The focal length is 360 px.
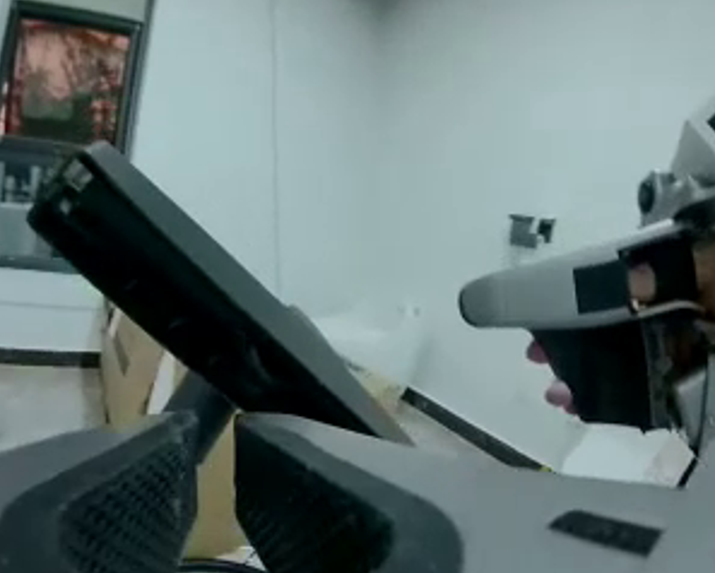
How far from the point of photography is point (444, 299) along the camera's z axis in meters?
2.035

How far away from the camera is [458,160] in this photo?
1962mm

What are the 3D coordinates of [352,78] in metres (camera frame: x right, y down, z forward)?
(0.040, -1.299, 2.139)

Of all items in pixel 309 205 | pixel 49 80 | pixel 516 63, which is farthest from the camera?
pixel 309 205

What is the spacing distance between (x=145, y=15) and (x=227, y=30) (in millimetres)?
467

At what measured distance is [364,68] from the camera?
86.06 inches

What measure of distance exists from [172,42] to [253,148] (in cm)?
71.5

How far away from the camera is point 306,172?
2062mm

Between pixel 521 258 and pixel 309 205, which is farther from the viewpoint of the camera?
pixel 309 205

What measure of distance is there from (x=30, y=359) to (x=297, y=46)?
227.9 cm

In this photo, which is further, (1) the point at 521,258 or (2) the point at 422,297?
(2) the point at 422,297

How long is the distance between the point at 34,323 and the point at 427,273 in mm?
2063

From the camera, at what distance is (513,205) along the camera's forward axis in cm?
177.5

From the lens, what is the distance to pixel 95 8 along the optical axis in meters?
1.181

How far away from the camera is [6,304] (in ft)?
3.743

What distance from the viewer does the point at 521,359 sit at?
5.750ft

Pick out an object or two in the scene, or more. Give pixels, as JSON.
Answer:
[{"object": "slanting black bar", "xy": [196, 299]}]

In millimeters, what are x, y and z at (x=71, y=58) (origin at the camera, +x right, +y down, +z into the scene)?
(-1364, -1168, 1210)
